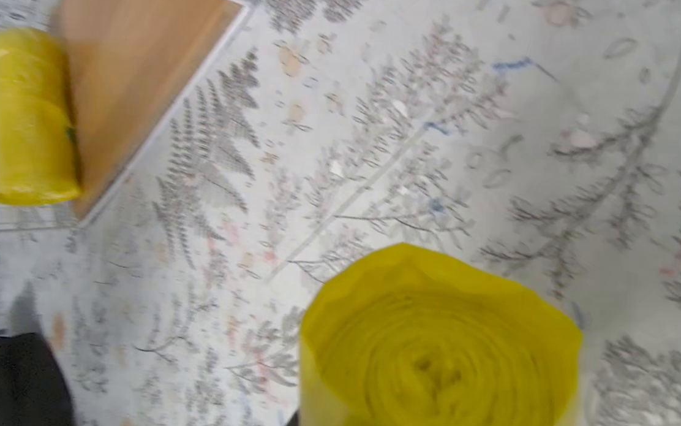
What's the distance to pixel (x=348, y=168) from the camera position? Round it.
around 20 cm
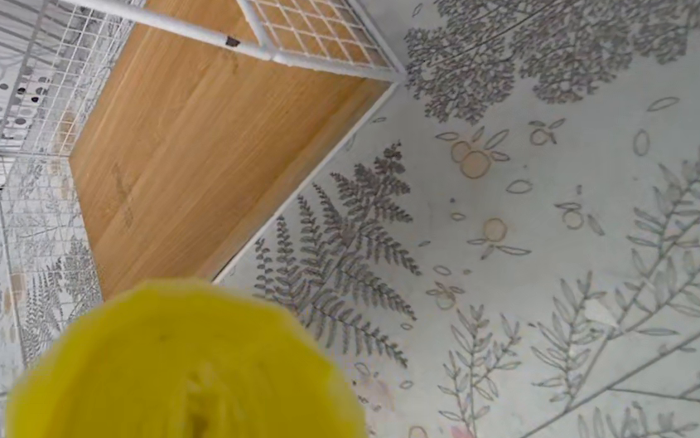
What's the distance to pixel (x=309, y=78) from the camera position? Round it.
around 27 cm
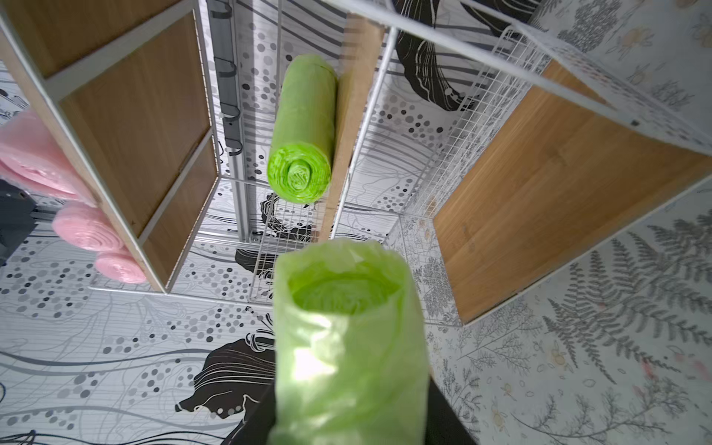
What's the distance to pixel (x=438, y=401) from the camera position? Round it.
around 7 cm
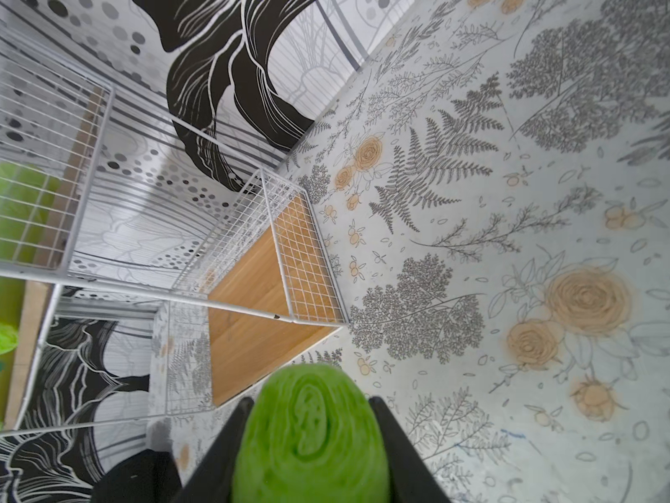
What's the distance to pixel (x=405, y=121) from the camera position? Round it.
around 31 cm
